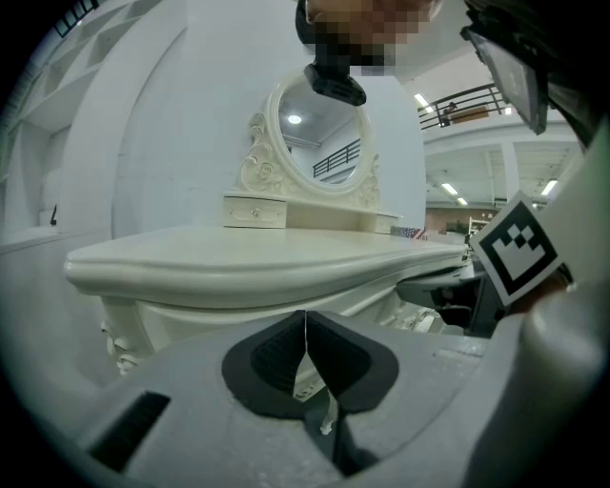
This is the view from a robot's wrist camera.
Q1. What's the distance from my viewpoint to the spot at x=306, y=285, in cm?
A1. The z-distance from the camera to the spot at x=306, y=285 is 9.9 cm.

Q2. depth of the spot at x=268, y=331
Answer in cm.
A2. Measured from the camera, the spot at x=268, y=331 is 7.4 cm away.

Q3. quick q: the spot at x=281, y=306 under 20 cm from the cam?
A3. Yes.

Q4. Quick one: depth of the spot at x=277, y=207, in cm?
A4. The spot at x=277, y=207 sits 38.5 cm from the camera.

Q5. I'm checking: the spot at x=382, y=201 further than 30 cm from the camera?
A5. Yes.

